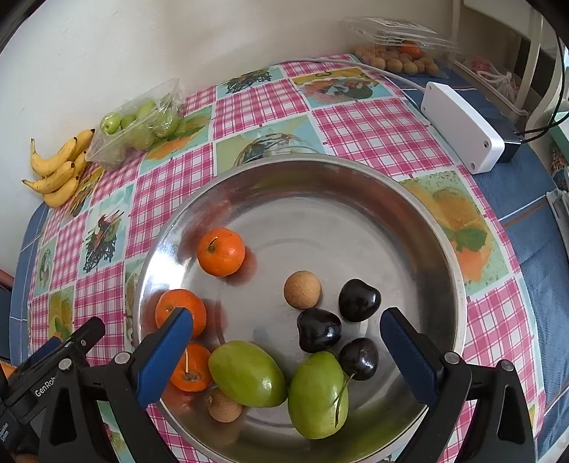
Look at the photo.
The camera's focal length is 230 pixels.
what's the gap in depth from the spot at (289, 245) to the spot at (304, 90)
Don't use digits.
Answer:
ten centimetres
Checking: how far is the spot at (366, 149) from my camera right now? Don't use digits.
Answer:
twenty-one centimetres
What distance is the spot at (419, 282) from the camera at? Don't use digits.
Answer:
fourteen centimetres
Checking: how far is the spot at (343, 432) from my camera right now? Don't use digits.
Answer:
ten centimetres
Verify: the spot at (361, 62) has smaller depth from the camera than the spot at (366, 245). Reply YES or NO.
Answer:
NO
